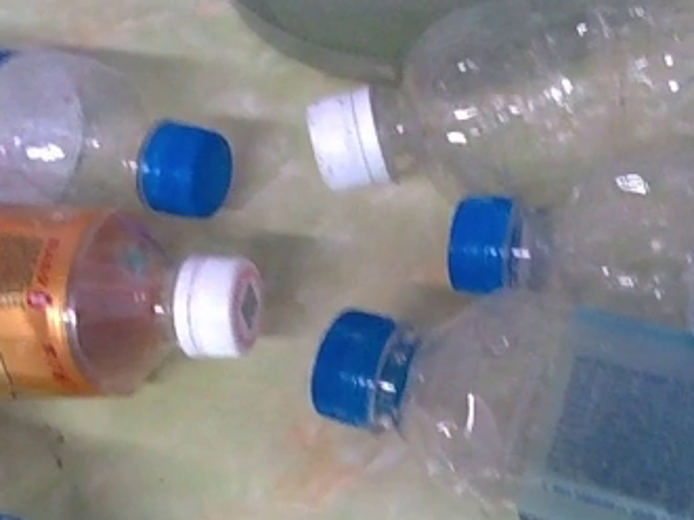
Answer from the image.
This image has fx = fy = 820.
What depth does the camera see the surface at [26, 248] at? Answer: 9.4 in.
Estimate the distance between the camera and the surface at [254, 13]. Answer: 12.6 in.
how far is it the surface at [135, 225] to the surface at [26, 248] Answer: 1.2 in.
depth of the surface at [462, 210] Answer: 9.3 in.
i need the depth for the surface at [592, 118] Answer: 9.0 in.
